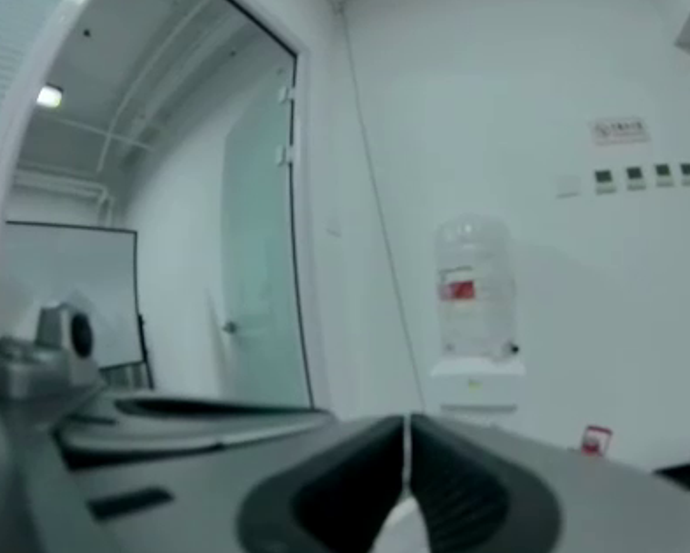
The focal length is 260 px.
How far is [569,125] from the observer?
0.721 m

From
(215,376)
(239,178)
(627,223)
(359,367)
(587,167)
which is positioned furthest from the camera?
(215,376)

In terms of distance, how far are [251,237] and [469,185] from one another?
1.080 m

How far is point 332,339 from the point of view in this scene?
1111 mm

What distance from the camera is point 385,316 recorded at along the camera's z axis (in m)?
1.126

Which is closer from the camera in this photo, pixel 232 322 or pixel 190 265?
pixel 232 322

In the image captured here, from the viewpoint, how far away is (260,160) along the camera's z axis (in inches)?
51.99

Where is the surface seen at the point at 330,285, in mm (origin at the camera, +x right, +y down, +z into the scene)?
(-61, 37, 1155)

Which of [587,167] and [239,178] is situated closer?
[587,167]

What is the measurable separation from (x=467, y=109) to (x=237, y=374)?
77.25 inches

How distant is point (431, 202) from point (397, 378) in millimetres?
768

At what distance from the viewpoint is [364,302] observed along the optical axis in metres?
1.184

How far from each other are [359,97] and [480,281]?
1.165 meters

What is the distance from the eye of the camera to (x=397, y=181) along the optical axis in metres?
1.122

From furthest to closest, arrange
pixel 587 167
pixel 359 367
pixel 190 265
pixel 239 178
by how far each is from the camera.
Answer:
1. pixel 190 265
2. pixel 239 178
3. pixel 359 367
4. pixel 587 167

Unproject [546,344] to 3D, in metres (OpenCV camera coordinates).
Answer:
(0.724, 0.251, 0.763)

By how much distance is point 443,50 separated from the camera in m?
1.021

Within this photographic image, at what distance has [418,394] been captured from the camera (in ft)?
3.378

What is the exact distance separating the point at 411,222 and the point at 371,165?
0.352 metres

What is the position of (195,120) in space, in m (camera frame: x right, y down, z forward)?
(-1.524, -1.520, 2.356)

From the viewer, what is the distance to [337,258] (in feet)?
3.986

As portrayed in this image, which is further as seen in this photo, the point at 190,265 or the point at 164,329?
the point at 164,329

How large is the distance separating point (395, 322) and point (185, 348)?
1.991m
